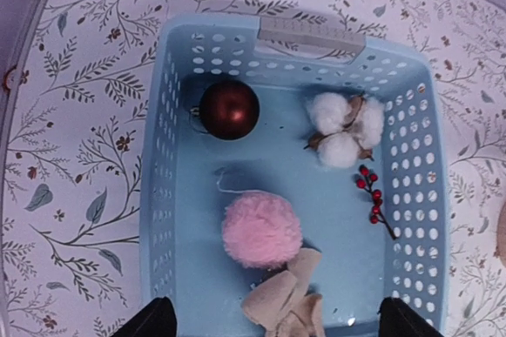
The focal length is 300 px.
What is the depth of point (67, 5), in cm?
23.5
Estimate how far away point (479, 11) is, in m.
0.377
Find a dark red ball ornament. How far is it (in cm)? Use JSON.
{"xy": [229, 104], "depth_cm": 21.6}
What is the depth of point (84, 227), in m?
0.214
